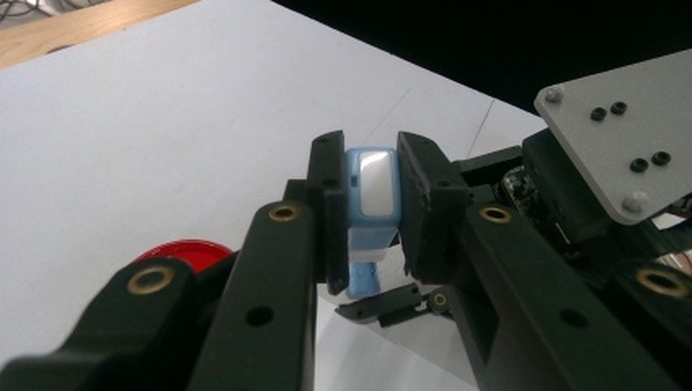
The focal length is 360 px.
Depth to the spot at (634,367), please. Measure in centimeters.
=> ~4.5 cm
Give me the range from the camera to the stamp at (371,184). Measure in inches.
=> ~4.2 in
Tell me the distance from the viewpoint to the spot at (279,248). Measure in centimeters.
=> ~6.8 cm
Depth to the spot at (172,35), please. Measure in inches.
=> ~15.3 in
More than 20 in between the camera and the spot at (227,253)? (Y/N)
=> N
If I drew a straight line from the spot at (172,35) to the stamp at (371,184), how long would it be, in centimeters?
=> ~38.9 cm
